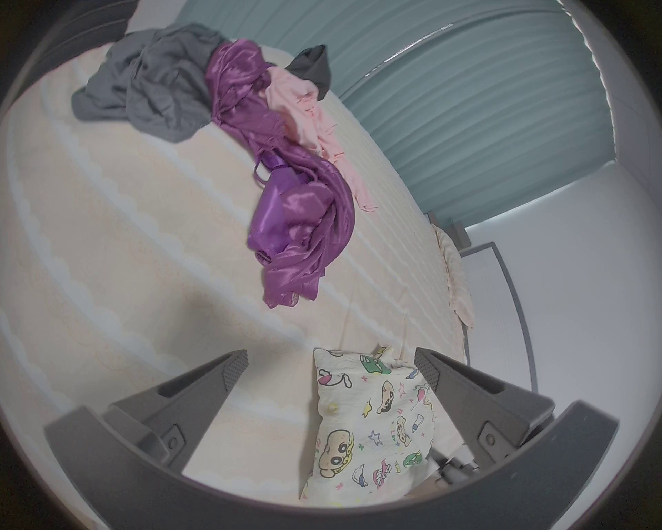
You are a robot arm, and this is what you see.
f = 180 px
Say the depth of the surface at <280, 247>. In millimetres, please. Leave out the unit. 170
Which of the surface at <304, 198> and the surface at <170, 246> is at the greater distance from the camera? surface at <304, 198>
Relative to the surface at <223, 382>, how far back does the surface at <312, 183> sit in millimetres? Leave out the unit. 126
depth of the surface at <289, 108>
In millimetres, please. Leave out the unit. 195
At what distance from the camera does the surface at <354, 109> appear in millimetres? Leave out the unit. 989
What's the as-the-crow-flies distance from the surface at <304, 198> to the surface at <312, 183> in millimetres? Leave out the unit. 27
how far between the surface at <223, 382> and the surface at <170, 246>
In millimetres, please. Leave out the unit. 120
